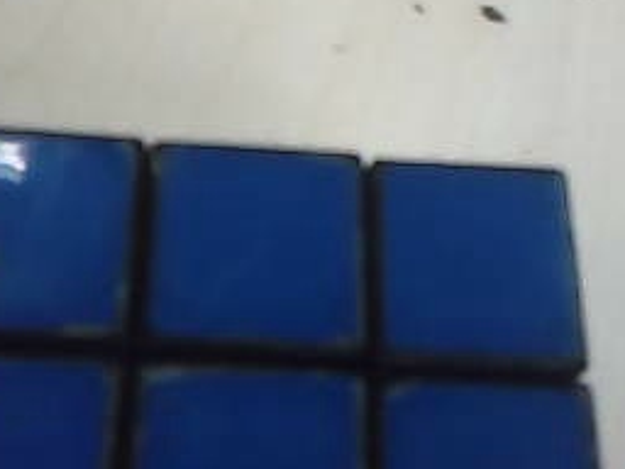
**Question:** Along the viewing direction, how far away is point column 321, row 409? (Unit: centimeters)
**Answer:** 8.5 centimeters

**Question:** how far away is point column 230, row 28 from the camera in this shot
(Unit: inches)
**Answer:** 6.8 inches

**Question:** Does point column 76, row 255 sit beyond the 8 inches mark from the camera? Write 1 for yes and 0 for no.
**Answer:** 0

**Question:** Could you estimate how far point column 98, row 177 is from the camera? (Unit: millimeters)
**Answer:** 89 millimeters

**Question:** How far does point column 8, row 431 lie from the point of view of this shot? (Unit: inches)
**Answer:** 3.2 inches

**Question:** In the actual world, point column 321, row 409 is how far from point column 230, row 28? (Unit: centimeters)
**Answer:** 9.8 centimeters

